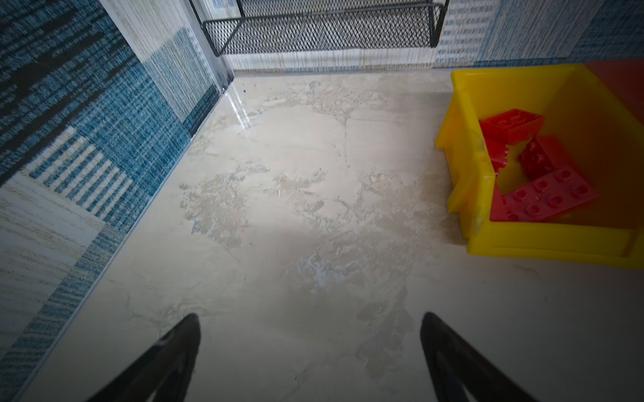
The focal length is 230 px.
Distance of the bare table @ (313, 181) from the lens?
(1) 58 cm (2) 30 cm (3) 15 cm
(2)
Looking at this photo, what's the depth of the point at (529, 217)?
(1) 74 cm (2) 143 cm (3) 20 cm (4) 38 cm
(3)
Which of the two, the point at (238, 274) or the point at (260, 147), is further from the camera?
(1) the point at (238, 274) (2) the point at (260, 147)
(2)
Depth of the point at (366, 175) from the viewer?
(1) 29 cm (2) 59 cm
(1)
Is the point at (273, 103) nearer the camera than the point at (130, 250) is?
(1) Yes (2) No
(2)
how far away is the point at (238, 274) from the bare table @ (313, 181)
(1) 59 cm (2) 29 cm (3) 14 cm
(3)
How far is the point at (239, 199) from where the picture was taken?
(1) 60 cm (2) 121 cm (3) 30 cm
(3)
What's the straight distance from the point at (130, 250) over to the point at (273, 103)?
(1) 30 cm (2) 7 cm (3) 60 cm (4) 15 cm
(1)
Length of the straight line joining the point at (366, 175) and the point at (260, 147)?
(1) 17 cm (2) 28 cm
(1)
